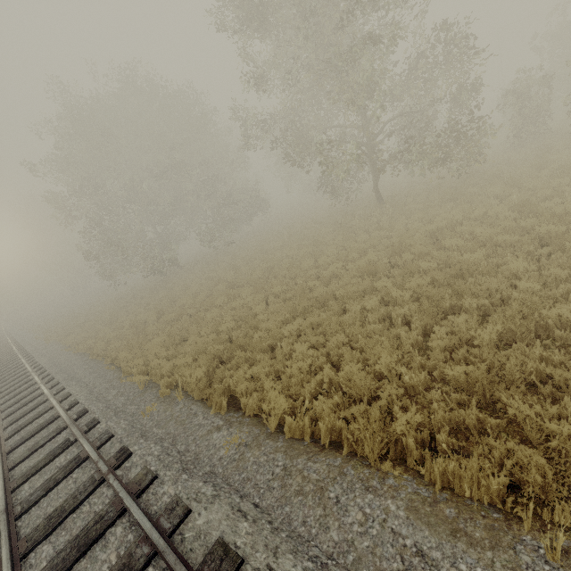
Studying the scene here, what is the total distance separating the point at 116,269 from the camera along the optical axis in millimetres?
27312

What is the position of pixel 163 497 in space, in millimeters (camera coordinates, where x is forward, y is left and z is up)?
(4578, 1953, -3398)

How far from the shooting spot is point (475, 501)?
3.31 m

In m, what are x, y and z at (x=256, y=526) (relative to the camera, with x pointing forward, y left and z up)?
(3.65, 0.37, -3.09)

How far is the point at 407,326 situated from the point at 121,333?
1577cm

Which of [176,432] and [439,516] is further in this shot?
[176,432]

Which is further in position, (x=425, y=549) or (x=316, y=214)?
(x=316, y=214)

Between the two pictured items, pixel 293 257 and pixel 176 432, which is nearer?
pixel 176 432

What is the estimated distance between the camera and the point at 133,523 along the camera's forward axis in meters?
4.37

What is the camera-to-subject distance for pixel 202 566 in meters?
3.37

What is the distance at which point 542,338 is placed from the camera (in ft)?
17.1

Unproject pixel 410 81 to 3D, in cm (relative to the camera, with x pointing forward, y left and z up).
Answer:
(1475, -648, 1053)

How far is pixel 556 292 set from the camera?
574 cm

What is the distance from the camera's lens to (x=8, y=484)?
6531 mm

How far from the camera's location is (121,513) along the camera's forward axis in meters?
4.58

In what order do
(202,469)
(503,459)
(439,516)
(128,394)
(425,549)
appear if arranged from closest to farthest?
(425,549)
(439,516)
(503,459)
(202,469)
(128,394)

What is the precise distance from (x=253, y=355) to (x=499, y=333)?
576 centimetres

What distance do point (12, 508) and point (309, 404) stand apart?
6260 millimetres

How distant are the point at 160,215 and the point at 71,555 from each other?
2752 centimetres

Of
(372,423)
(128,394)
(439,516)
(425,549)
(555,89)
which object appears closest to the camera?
(425,549)

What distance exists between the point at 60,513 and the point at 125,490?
5.12 feet

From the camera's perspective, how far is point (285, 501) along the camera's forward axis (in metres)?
3.90
